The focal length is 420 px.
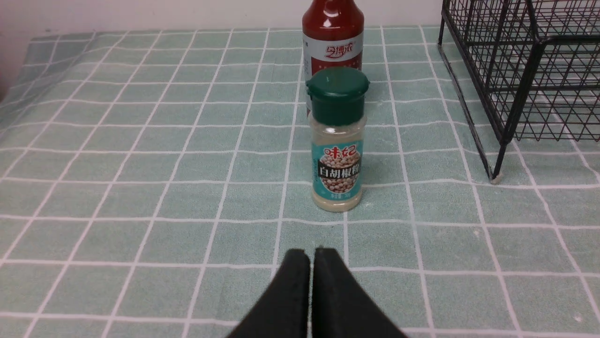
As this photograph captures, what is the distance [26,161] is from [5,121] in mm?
91

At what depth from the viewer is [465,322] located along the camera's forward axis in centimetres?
24.6

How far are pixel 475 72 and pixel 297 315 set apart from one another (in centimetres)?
34.1

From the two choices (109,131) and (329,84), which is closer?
(329,84)

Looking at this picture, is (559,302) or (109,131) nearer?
(559,302)

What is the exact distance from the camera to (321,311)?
0.09 meters

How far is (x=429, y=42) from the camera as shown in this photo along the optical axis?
506 mm

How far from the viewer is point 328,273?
0.321 ft

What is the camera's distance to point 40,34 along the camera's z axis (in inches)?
23.79

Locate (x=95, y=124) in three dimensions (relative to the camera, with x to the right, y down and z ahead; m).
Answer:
(-0.202, -0.049, 0.418)

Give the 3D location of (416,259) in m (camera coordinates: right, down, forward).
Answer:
(0.076, 0.056, 0.279)

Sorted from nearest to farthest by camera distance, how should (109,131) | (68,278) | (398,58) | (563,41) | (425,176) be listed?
1. (563,41)
2. (68,278)
3. (425,176)
4. (109,131)
5. (398,58)

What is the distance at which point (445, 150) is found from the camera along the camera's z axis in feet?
1.17

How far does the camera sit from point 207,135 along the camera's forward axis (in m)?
0.39

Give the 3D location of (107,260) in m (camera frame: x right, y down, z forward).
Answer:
(-0.134, 0.059, 0.292)

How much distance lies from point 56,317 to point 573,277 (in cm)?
32.0

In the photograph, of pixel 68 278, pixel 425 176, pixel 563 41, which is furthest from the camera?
pixel 425 176

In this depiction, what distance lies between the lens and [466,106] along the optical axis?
1.318 ft

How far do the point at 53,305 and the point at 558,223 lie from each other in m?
0.34

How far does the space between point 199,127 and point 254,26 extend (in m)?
0.23

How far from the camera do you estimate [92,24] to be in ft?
1.93

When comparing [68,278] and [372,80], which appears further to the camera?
[372,80]

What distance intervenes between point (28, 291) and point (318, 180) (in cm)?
20.5
